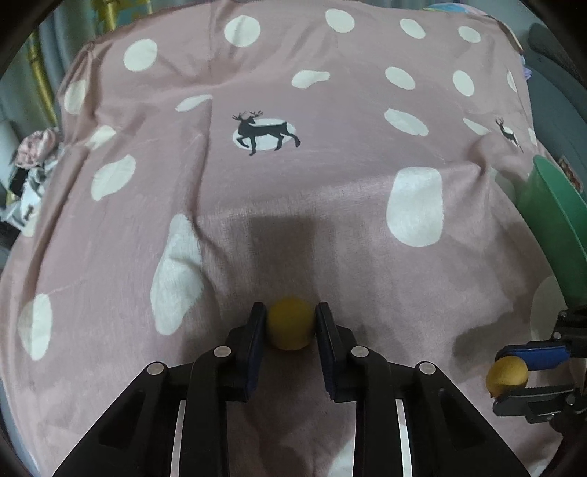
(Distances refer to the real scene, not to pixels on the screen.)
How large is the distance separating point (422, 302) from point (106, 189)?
0.317 m

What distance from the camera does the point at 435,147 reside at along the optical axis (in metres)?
0.221

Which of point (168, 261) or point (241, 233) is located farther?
point (241, 233)

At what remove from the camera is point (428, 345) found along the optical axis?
0.115 metres

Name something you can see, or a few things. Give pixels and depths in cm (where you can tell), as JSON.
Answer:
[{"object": "small round yellow fruit", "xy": [290, 324], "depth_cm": 10.4}, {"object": "green bowl", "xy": [549, 219]}]

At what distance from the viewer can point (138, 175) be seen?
19.1 centimetres

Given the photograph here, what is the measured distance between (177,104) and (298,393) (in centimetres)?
42.2

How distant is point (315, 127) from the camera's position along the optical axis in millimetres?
226

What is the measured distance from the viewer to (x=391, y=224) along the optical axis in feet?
0.506

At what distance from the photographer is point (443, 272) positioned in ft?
0.463

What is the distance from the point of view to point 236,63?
0.291 meters

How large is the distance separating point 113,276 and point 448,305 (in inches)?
9.84

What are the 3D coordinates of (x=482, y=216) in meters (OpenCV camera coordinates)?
(0.175, -0.031, 0.150)

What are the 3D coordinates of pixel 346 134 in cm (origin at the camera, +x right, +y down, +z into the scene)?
(6.1, -12.8, 22.1)

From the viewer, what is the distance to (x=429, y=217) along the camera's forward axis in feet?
0.525

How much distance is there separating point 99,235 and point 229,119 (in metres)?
0.202

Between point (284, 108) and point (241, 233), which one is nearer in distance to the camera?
point (241, 233)
